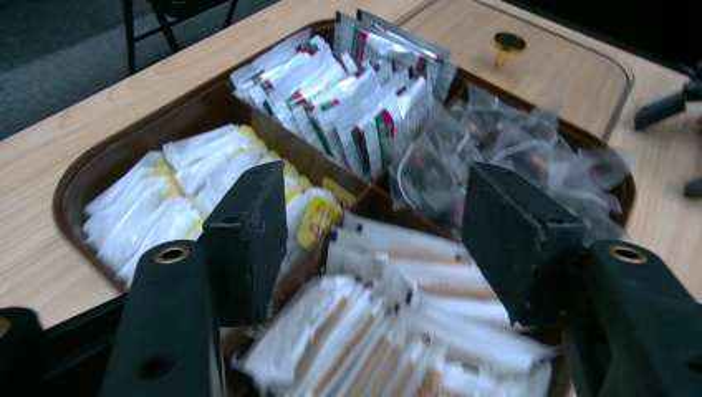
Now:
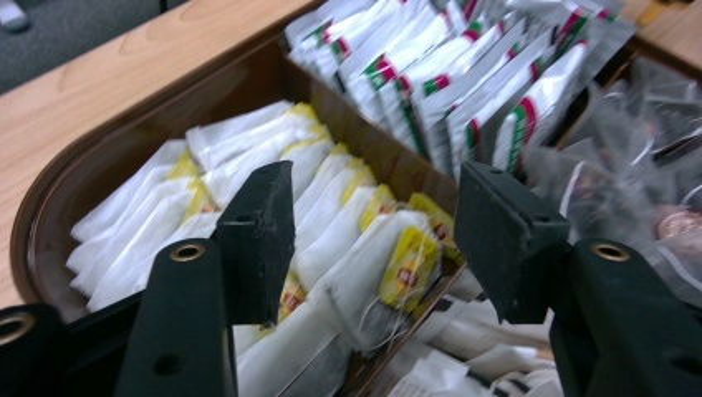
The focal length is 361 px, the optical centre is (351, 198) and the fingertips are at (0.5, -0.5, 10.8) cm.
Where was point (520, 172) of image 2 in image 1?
[392, 160]
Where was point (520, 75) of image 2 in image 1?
[389, 97]
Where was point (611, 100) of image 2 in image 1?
[451, 111]
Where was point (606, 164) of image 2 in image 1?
[438, 148]
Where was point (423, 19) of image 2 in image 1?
[327, 66]
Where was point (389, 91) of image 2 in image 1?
[301, 111]
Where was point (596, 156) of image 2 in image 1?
[430, 142]
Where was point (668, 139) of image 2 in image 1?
[483, 132]
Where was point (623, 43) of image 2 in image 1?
[453, 75]
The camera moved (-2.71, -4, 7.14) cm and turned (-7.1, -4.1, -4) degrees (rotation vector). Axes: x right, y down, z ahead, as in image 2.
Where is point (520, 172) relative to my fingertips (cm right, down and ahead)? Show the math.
In image 1: (392, 160)
Lens distortion: small
Without the rotation = (392, 160) rotated by (7.1, 4.1, 4) degrees = (424, 117)
Disparity in x = 424 − 520 = -96 px
Pixels from centre = 424 − 351 = 73 px
Depth = (focal length × move right − pixels from centre × move ahead) / disparity = (361 × (-2.71) − 73 × 7.14) / (-96) = (-978.31 − 521.22) / (-96) = -1499.53 / (-96) = 15.6 cm
Right of the camera = (x − centre x) × depth / focal length = (520 − 351) × 15.6 / 361 = 7.3 cm
Down from the camera = (y − centre y) × depth / focal length = (172 − 198) × 15.6 / 361 = -1.1 cm
Offset = (right, down, depth) − fingertips = (7.3, -1.1, 15.6) − (0.5, -0.5, 10.8) = (6.8, -0.6, 4.8) cm
Is that point where the fingertips would close? no
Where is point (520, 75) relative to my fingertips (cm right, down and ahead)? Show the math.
In image 1: (389, 97)
Lens distortion: small
Without the rotation = (389, 97) rotated by (7.1, 4.1, 4) degrees = (427, 49)
Disparity in x = 427 − 520 = -93 px
Pixels from centre = 427 − 351 = 76 px
Depth = (focal length × move right − pixels from centre × move ahead) / disparity = (361 × (-2.71) − 76 × 7.14) / (-93) = (-978.31 − 542.64) / (-93) = -1520.95 / (-93) = 16.4 cm
Right of the camera = (x − centre x) × depth / focal length = (520 − 351) × 16.4 / 361 = 7.7 cm
Down from the camera = (y − centre y) × depth / focal length = (75 − 198) × 16.4 / 361 = -5.6 cm
Offset = (right, down, depth) − fingertips = (7.7, -5.6, 16.4) − (0.5, -0.5, 10.8) = (7.2, -5.1, 5.6) cm
Is that point where the fingertips would close? no
